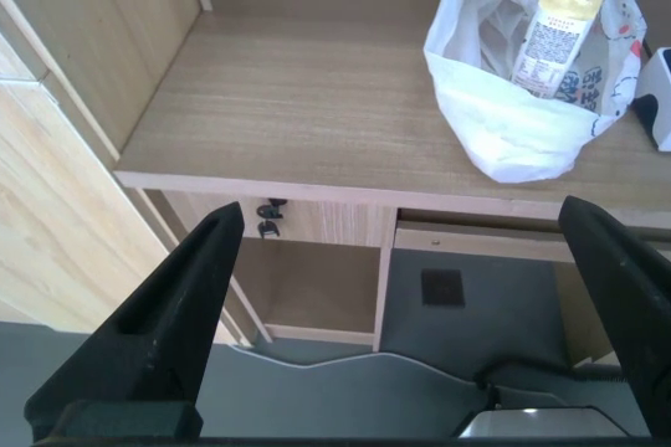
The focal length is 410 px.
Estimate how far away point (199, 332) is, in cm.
9.8
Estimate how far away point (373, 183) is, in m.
0.44
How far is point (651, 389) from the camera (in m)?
0.09
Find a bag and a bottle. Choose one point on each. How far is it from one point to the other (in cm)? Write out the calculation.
Bag: pixel (523, 134), depth ≈ 41.5 cm
Bottle: pixel (558, 29), depth ≈ 42.2 cm
Offset across the image ≈ 11.9 cm
Depth offset = 42.2 − 41.5 = 0.7 cm
Distance = √(offset across the image² + depth offset²) = √(11.9² + 0.7²) = 11.9 cm
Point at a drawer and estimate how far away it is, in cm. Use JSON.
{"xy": [327, 222], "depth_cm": 51.8}
